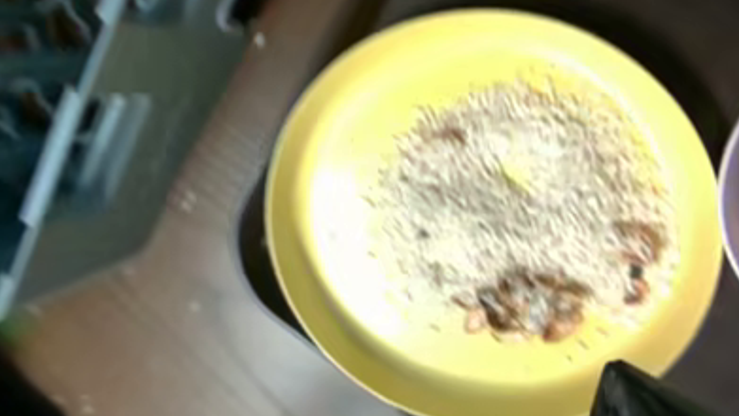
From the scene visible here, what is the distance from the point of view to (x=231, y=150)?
31.5 cm

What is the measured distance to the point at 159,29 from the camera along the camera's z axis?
0.226 m

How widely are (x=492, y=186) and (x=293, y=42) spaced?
114 mm

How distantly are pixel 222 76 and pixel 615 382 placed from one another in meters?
0.245

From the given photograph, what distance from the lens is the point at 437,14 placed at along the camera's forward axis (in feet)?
0.889

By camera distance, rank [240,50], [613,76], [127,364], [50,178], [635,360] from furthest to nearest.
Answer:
[127,364] → [240,50] → [635,360] → [613,76] → [50,178]

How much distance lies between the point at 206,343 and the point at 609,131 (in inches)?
9.34

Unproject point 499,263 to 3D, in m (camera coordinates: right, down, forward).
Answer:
(0.057, 0.025, 0.285)

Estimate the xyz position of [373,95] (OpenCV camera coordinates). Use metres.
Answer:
(0.001, -0.051, 0.280)

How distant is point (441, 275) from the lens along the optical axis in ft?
0.963

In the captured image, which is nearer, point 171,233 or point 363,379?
point 363,379

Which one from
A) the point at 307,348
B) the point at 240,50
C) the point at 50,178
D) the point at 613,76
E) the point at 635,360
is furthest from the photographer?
the point at 307,348

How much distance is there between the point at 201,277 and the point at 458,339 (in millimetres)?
144

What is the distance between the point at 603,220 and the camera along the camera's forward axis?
0.269m

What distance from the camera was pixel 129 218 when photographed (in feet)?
0.998

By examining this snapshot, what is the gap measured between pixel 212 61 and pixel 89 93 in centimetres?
7.7

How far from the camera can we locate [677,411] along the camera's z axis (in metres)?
0.083

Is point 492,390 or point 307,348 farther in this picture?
point 307,348

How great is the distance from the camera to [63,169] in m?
0.231

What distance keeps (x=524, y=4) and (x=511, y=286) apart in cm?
12.1

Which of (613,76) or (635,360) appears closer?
(613,76)

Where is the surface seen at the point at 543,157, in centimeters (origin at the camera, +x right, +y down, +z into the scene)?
(7.2, -2.1, 27.0)

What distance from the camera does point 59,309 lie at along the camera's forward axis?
37.8 cm
